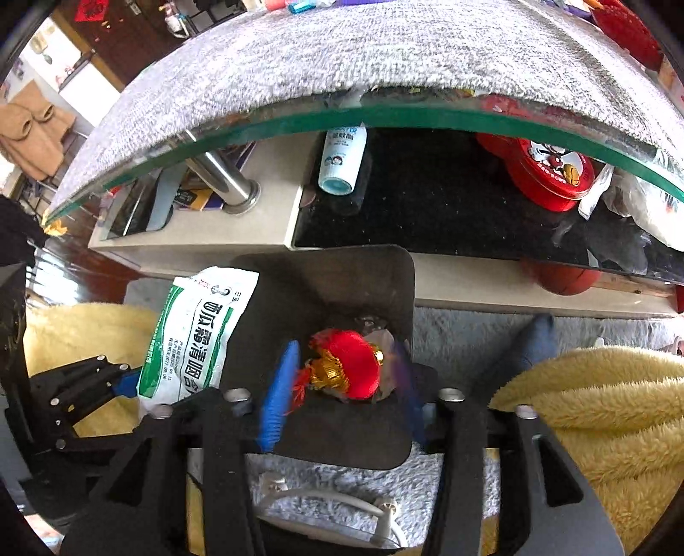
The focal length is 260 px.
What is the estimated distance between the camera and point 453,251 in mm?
229

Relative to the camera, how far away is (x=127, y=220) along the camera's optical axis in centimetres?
34.8

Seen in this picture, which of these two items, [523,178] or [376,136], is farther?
[376,136]

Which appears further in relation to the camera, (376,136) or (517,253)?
(376,136)

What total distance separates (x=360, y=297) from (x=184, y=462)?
0.184 meters

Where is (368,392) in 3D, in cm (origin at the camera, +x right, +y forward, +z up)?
(1.2, 11.7, -5.2)

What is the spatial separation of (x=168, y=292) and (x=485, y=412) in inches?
27.48

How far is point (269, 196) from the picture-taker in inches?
11.24

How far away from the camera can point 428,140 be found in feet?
0.890

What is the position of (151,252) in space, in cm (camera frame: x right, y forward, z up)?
(-33.0, 36.9, 5.1)

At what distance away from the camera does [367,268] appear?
0.225 m

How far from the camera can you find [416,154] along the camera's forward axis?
0.882 feet

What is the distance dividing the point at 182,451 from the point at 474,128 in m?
0.147

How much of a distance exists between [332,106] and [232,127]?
4.9cm

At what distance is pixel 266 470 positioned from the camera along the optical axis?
0.391 metres

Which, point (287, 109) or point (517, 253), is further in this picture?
point (517, 253)

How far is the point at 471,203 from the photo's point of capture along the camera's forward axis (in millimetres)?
237
